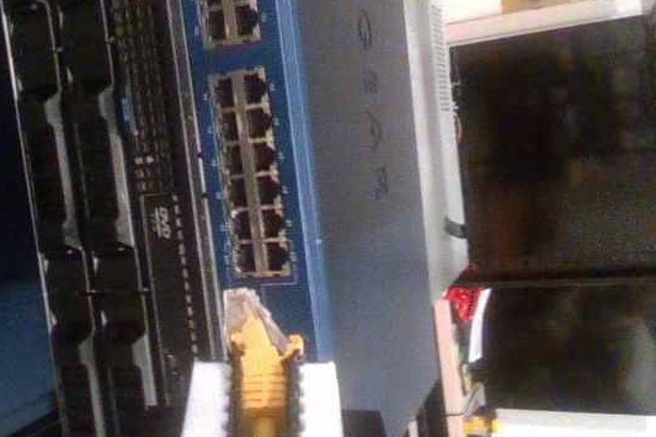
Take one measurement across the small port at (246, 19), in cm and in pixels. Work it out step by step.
Actual span ≈ 1.2 cm
Edges: (246, 5), (246, 36)
Apparent span = 36 - 5 = 31 px
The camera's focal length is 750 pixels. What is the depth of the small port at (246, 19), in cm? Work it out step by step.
Depth = focal length * actual span / apparent span = 750 * 1.2 / 31 = 29.0 cm
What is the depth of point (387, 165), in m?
0.428
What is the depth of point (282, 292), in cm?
31.9
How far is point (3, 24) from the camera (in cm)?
34.1
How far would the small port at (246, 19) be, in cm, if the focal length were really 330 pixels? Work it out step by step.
Depth = focal length * actual span / apparent span = 330 * 1.2 / 31 = 12.8 cm
